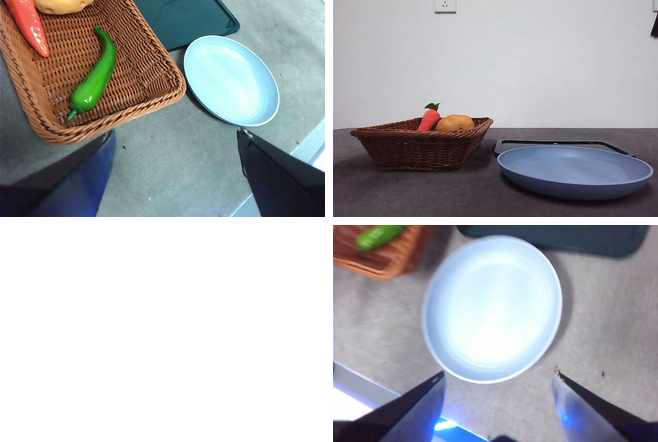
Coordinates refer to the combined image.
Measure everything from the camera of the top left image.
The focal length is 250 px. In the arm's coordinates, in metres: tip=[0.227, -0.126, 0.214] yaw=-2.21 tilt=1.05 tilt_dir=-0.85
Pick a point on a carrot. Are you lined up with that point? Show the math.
Carrot: at (22, 8)
Going straight down, the gripper lands at: (118, 213)
Gap right in the picture ≈ -0.169 m
Gap up in the picture ≈ 0.222 m
Picture right, in the arm's axes = (cos(yaw), sin(yaw)) = (cos(-2.21), sin(-2.21)) = (-0.597, -0.803)
Picture up, in the arm's axes = (-sin(yaw), cos(yaw)) = (0.803, -0.597)
Move = gap right × picture right + gap up × picture up = -0.169 × (-0.597, -0.803) + 0.222 × (0.803, -0.597) = (0.279, 0.003) m
New position = tip + move = (0.227, -0.126) + (0.279, 0.003) = (0.506, -0.123) m
Distance to move = √(0.279² + 0.003²) = 0.279 m
Lined up (within 0.02 m)? 0.279 ≥ 0.02, so no
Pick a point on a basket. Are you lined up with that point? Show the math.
Basket: at (145, 64)
Going straight down, the gripper lands at: (118, 213)
Gap right in the picture ≈ 0.007 m
Gap up in the picture ≈ 0.200 m
Picture right, in the arm's axes = (cos(yaw), sin(yaw)) = (cos(-2.21), sin(-2.21)) = (-0.597, -0.803)
Picture up, in the arm's axes = (-sin(yaw), cos(yaw)) = (0.803, -0.597)
Move = gap right × picture right + gap up × picture up = 0.007 × (-0.597, -0.803) + 0.200 × (0.803, -0.597) = (0.156, -0.125) m
New position = tip + move = (0.227, -0.126) + (0.156, -0.125) = (0.383, -0.251) m
Distance to move = √(0.156² + (-0.125)²) = 0.200 m
Lined up (within 0.02 m)? 0.200 ≥ 0.02, so no
